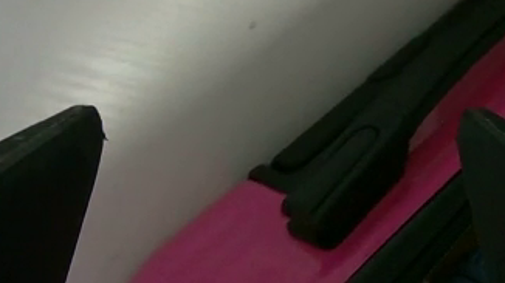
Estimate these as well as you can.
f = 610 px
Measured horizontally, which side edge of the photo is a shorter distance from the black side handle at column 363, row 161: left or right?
right
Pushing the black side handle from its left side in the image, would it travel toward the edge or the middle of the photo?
the edge
